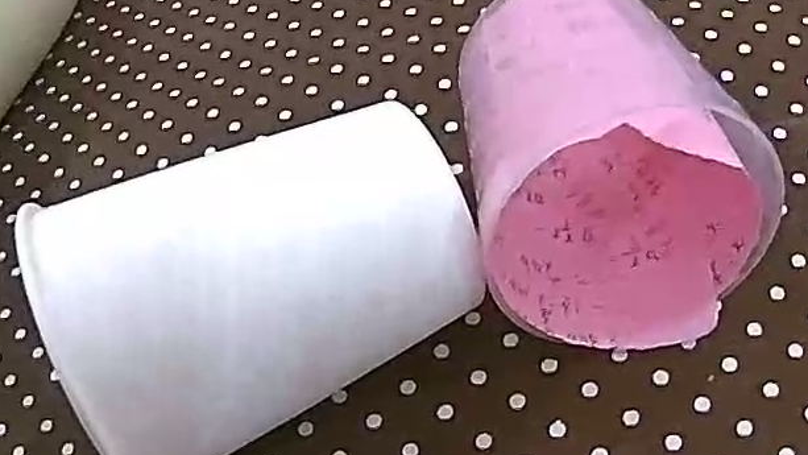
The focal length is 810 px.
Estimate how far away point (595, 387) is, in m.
0.177
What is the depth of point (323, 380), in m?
0.167
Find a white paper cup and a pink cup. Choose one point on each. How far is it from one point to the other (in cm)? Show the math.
White paper cup: pixel (207, 297), depth ≈ 15.1 cm
Pink cup: pixel (625, 183), depth ≈ 15.3 cm
Difference in the image plane ≈ 8.4 cm
Depth difference = 15.3 - 15.1 = 0.2 cm
Distance = √(difference in the image plane² + depth difference²) = √(8.4² + 0.2²) = 8.4 cm
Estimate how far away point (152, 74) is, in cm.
28.8
